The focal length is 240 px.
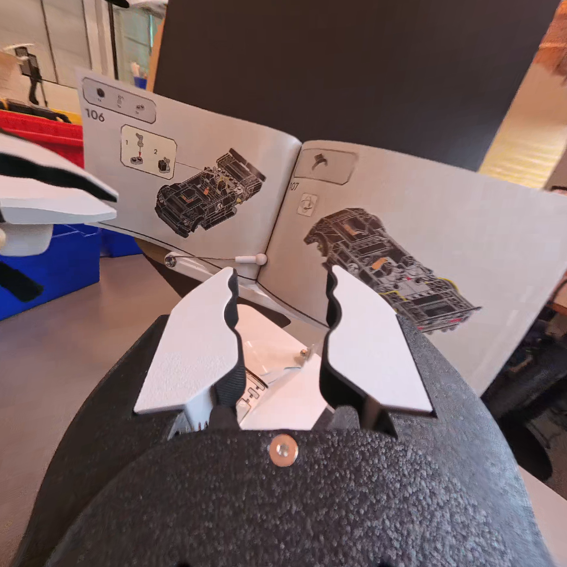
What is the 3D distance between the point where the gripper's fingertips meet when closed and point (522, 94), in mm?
202

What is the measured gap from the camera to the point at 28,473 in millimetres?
198

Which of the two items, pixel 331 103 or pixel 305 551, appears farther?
pixel 331 103

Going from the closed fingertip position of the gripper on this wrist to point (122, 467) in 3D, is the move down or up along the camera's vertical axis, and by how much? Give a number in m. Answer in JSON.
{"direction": "down", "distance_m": 0.047}

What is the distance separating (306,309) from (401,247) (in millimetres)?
76

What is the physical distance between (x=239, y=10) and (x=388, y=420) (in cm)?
28.7

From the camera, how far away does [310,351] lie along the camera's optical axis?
0.349m

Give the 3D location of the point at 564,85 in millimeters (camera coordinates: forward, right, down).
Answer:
(157, 186, -131)

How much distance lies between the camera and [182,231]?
222 mm

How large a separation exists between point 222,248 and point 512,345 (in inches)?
8.41

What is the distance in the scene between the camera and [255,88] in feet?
0.630

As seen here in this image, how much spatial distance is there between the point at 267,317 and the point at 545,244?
0.365 meters

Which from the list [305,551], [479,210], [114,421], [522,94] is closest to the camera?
[305,551]

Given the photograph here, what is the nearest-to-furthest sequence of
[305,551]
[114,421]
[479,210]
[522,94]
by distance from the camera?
[305,551] → [114,421] → [479,210] → [522,94]

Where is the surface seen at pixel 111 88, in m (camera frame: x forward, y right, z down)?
(0.191, -0.138, -0.156)

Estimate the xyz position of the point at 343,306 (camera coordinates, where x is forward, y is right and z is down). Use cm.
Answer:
(9.6, 2.4, 0.9)

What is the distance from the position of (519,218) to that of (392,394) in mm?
140

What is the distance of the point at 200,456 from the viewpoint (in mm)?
49

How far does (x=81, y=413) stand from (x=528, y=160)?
273 millimetres

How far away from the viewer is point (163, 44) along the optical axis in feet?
0.672

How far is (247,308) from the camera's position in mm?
441

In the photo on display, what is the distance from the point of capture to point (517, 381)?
31.8cm

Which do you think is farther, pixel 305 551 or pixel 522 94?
pixel 522 94

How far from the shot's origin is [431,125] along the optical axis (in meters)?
0.170

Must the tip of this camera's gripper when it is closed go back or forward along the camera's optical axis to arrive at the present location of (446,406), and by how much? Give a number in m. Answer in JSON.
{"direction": "back", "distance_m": 0.083}

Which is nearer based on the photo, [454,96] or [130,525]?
[130,525]

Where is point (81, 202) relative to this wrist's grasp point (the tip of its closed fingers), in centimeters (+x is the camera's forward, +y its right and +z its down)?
(1.2, -13.3, -4.5)
